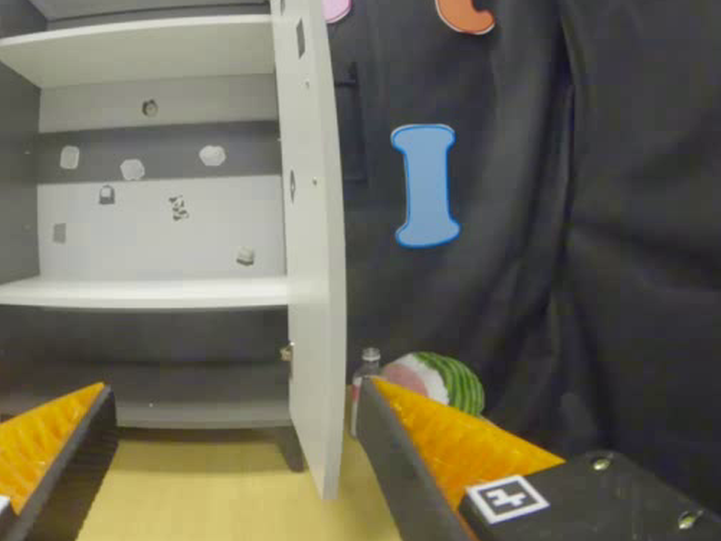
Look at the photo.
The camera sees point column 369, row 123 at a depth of 1057 millimeters.
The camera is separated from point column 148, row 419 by 701 millimeters.
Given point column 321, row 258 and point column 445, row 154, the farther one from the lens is point column 445, row 154.
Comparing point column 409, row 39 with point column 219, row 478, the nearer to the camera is point column 219, row 478.
